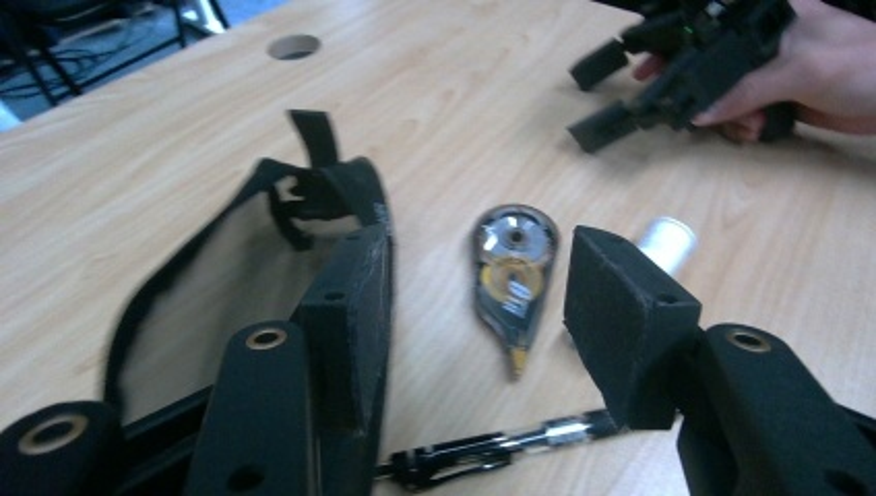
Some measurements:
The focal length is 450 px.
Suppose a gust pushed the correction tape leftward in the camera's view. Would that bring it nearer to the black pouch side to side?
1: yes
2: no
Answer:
1
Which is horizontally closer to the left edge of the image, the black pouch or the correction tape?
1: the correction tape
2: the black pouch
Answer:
2
